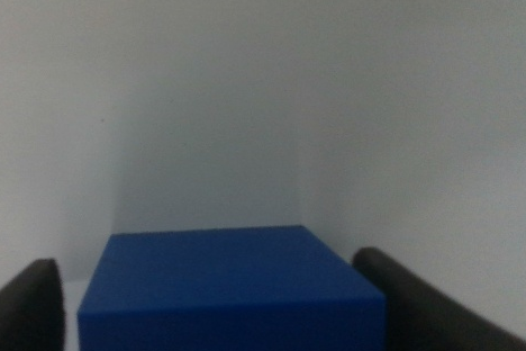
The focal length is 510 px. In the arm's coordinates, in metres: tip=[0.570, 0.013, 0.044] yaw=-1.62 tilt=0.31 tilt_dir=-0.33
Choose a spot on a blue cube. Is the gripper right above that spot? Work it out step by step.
Blue cube: at (234, 297)
Where the gripper would land: (209, 297)
Error right in the picture: about 0.002 m
Error up in the picture: about 0.007 m
Picture right, in the arm's axes = (cos(yaw), sin(yaw)) = (cos(-1.62), sin(-1.62)) = (-0.049, -0.999)
Picture up, in the arm's axes = (-sin(yaw), cos(yaw)) = (0.999, -0.049)
Move = error right * picture right + error up * picture up = 0.002 * (-0.049, -0.999) + 0.007 * (0.999, -0.049) = (0.007, -0.002) m
Goal = tip + move = (0.570, 0.013) + (0.007, -0.002) = (0.577, 0.011) m
Length of the move = sqrt(0.007^2 + (-0.002)^2) = 0.007 m
Lined up (within 0.02 m)? 0.007 < 0.02, so yes
